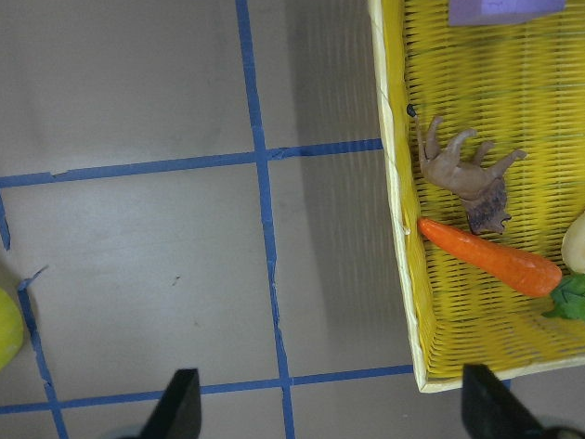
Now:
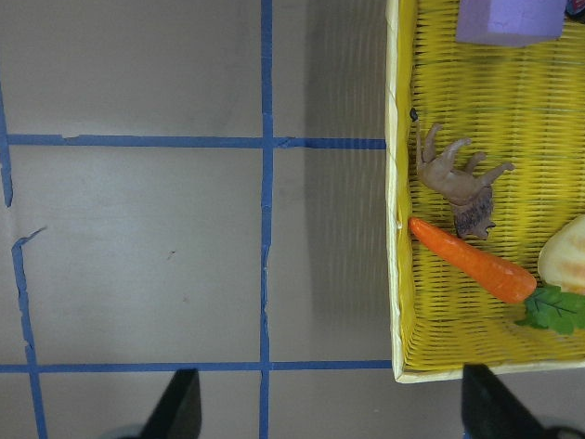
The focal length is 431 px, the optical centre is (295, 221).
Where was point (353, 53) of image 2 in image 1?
[340, 51]
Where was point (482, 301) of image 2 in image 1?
[505, 295]
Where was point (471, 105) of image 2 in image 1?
[472, 91]
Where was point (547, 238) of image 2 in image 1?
[569, 223]
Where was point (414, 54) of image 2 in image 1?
[405, 45]
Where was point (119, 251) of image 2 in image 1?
[123, 283]
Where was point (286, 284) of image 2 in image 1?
[297, 298]
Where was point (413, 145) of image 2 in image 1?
[415, 141]
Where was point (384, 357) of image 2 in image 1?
[409, 362]
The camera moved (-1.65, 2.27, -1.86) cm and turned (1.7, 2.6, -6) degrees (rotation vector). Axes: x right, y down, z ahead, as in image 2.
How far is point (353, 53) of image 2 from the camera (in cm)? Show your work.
In image 1: (340, 51)
Lens distortion: small
Corrected for the turn = (340, 51) rotated by (-1.7, -2.6, 6) degrees = (337, 71)
Shift in y = 71 - 53 = 18 px
Pixels from centre = 71 - 221 = -150 px
Depth = (focal length * move down - pixels from centre * move ahead) / shift = (431 * 2.27 - (-150) * (-1.86)) / 18 = (978.37 - 279) / 18 = 699.37 / 18 = 38.9 cm
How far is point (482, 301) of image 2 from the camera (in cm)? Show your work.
In image 1: (505, 295)
Lens distortion: small
Corrected for the turn = (505, 295) rotated by (-1.7, -2.6, 6) degrees = (473, 327)
Shift in y = 327 - 301 = 26 px
Pixels from centre = 327 - 221 = 106 px
Depth = (focal length * move down - pixels from centre * move ahead) / shift = (431 * 2.27 - 106 * (-1.86)) / 26 = (978.37 - (-197.16)) / 26 = 1175.53 / 26 = 45.2 cm
